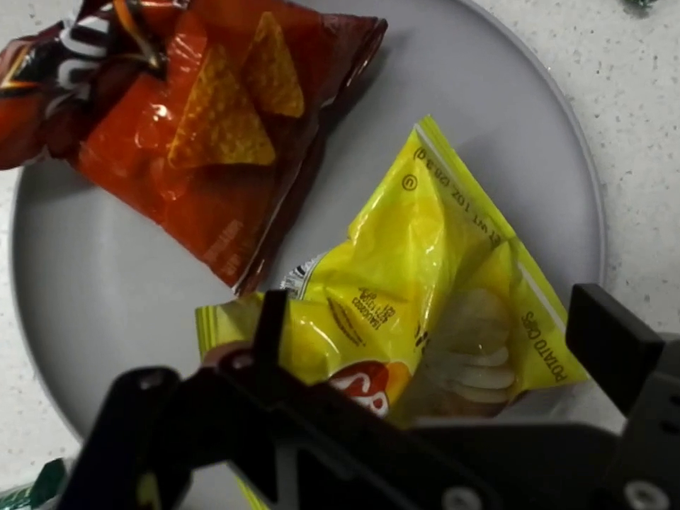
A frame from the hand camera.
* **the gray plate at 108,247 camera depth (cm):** 24.2
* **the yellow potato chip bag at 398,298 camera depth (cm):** 21.3
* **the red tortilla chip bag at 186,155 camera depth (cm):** 19.2
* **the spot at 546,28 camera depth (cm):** 24.7
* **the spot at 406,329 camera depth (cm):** 20.4
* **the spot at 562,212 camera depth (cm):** 24.1
